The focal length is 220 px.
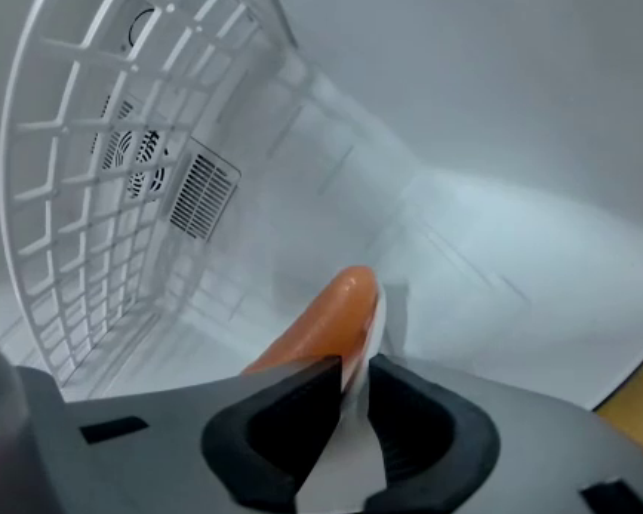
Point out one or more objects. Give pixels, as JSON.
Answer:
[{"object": "white wire shelf", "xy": [108, 151]}, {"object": "orange food", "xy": [326, 320]}]

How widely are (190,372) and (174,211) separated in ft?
0.668

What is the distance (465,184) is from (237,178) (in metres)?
0.210

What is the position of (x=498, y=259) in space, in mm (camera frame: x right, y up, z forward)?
(80, -2, 82)

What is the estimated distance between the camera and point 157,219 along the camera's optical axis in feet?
0.807

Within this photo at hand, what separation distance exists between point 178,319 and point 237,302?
0.108 metres

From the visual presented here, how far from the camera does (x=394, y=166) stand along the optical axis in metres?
0.198

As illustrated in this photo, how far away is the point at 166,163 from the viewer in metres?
0.205

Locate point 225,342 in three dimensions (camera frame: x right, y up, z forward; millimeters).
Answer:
(-146, -129, 325)

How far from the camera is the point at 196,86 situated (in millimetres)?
174

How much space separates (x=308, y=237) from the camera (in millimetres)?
242

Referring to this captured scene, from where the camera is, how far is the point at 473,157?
0.103 metres

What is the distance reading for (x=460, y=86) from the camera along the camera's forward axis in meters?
0.061

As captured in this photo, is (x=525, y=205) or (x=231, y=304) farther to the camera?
(x=231, y=304)

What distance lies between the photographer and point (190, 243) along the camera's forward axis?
259mm

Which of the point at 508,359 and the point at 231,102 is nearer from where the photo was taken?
the point at 508,359

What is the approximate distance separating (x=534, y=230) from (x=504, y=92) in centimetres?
5.9

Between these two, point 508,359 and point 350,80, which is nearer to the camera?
point 508,359
